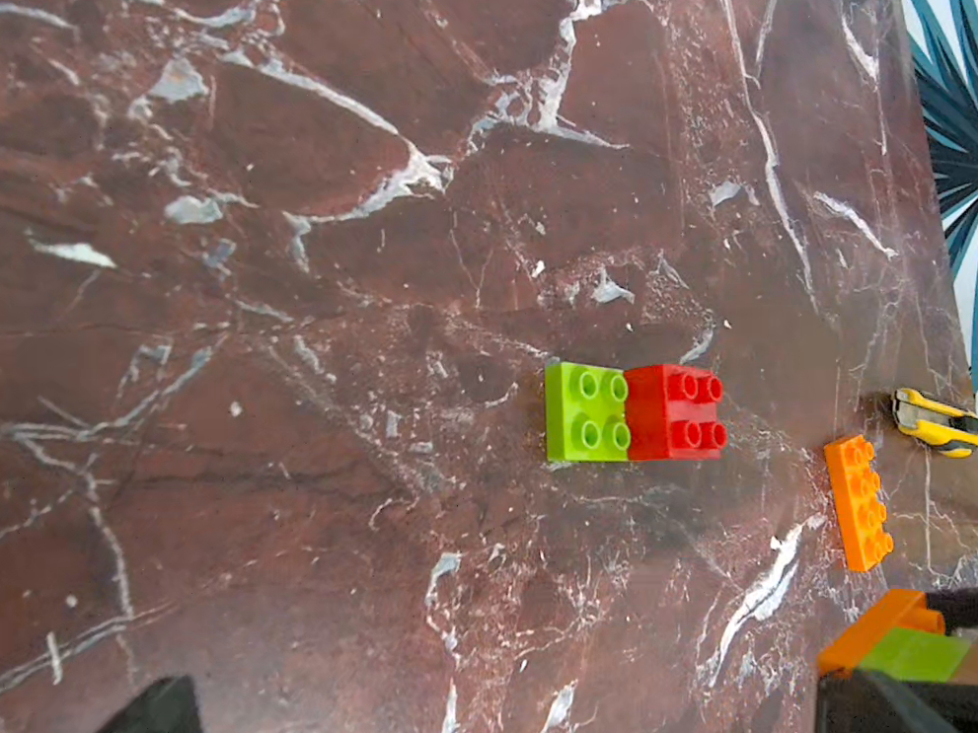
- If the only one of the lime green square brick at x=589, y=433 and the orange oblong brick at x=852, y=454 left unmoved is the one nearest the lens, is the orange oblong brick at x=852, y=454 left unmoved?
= no
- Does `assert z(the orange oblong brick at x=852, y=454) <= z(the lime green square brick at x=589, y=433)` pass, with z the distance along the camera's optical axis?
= no
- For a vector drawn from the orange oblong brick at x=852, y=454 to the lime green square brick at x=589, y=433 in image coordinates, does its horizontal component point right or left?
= left
